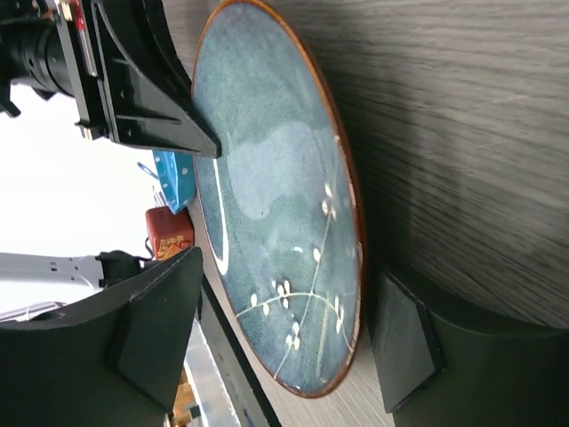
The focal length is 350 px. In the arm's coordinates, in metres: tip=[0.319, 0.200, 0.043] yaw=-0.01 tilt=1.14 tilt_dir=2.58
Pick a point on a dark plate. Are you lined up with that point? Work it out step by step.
Dark plate: at (281, 208)
Going straight down, the gripper lands at: (346, 238)
Error right in the picture ≈ -0.052 m
Error up in the picture ≈ -0.002 m
Picture right, in the arm's axes = (cos(yaw), sin(yaw)) = (cos(-0.01), sin(-0.01)) = (1.000, -0.010)
Picture up, in the arm's axes = (-sin(yaw), cos(yaw)) = (0.010, 1.000)
Move = error right × picture right + error up × picture up = -0.052 × (1.000, -0.010) + (-0.002) × (0.010, 1.000) = (-0.052, -0.001) m
Target = tip + move = (0.319, 0.200) + (-0.052, -0.001) = (0.267, 0.199) m
Distance to move = √((-0.052)² + (-0.001)²) = 0.052 m
Lined up (within 0.02 m)? 0.052 ≥ 0.02, so no
